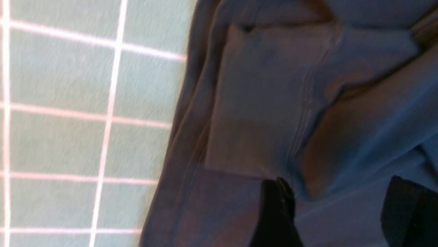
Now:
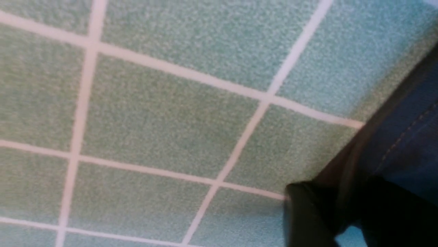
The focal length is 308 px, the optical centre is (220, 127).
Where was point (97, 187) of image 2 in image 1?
out of view
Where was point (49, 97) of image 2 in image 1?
out of view
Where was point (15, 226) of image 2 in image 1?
out of view
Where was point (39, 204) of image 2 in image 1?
out of view
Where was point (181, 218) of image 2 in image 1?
out of view
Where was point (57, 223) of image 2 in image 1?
out of view
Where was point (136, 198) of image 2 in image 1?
out of view
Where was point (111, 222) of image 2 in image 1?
out of view
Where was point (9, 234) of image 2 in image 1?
out of view
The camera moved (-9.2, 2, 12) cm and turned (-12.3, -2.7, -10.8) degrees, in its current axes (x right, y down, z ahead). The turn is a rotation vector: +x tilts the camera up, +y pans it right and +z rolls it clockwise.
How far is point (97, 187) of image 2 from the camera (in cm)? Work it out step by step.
Match in image 1: out of view, so can't triangulate
Depth by eye ≈ 10.7 cm
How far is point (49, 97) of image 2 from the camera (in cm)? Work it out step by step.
Match in image 1: out of view, so can't triangulate
Depth by eye ≈ 8.3 cm
